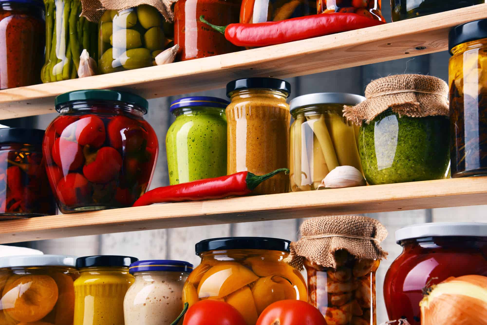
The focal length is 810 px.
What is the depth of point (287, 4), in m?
0.761
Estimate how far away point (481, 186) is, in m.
0.638
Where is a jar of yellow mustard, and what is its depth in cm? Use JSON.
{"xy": [258, 130], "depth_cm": 74.7}
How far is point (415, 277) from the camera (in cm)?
64.3
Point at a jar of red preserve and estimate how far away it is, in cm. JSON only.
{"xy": [99, 150], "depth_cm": 78.2}
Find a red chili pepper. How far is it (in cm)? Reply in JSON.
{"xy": [291, 28], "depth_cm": 73.7}
